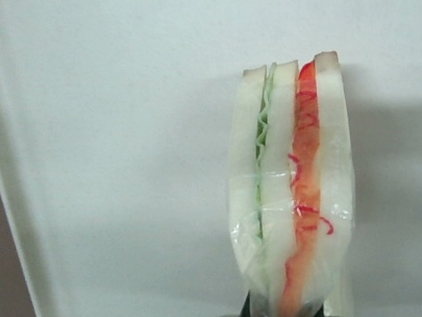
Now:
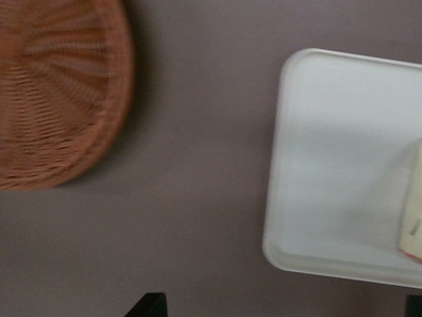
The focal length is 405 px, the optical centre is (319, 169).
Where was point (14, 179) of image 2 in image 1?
out of view
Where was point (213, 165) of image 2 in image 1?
out of view
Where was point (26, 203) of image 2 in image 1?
out of view
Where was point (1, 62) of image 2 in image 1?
out of view
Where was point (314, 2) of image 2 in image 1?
out of view
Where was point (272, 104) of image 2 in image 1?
out of view
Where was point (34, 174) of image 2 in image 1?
out of view
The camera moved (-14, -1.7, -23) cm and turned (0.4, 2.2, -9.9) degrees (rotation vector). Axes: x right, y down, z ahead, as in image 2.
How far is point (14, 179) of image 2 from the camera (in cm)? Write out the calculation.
In image 1: out of view, so can't triangulate
Depth by eye ≈ 42.5 cm
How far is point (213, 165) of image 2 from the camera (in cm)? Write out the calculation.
In image 1: out of view, so can't triangulate
Depth by eye ≈ 47.0 cm
